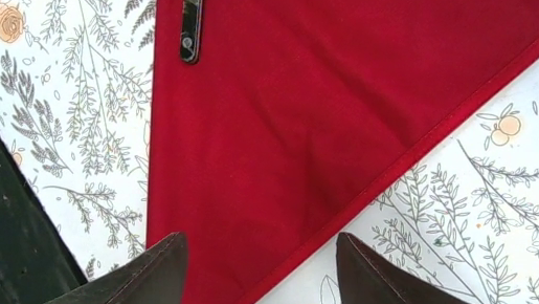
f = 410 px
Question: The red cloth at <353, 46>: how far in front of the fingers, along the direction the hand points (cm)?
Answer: 12.9

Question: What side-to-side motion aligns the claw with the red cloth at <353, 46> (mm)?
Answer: 51 right

